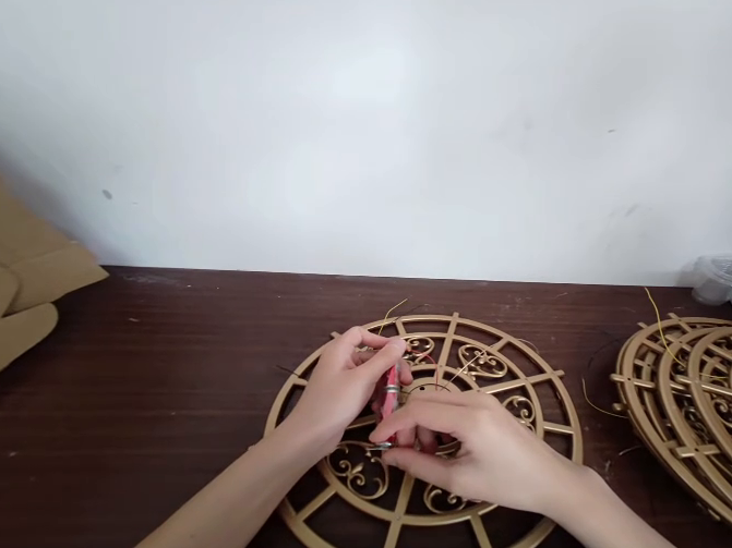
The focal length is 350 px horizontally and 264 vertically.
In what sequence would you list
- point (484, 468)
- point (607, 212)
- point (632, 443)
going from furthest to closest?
point (607, 212) → point (632, 443) → point (484, 468)

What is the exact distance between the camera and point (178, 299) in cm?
48.3

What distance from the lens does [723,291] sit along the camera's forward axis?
1.266ft

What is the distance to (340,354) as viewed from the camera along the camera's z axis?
0.295m

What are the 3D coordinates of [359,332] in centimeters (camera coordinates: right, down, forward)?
(-0.3, 6.9, 32.5)

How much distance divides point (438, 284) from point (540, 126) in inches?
11.26

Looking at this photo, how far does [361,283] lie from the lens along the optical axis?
48.7cm

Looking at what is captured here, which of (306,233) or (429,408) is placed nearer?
(429,408)

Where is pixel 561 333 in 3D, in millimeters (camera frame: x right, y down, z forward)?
(232, 95, 379)

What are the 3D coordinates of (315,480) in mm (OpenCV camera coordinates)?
(-32, 195, 274)

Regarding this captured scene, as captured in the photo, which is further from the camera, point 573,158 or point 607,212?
point 607,212

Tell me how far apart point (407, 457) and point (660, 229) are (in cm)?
42.7

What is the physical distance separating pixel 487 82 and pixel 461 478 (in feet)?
1.302

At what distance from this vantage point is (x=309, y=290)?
1.577ft

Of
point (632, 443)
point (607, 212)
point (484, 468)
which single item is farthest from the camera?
point (607, 212)

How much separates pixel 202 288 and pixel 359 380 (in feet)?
1.031

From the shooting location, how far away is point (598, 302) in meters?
0.421

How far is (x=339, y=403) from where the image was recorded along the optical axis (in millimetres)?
255

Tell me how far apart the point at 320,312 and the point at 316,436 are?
21.3cm

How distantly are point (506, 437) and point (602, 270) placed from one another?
373mm

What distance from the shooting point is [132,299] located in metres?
0.488

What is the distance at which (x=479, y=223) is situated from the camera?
387 mm

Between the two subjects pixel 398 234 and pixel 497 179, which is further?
pixel 398 234
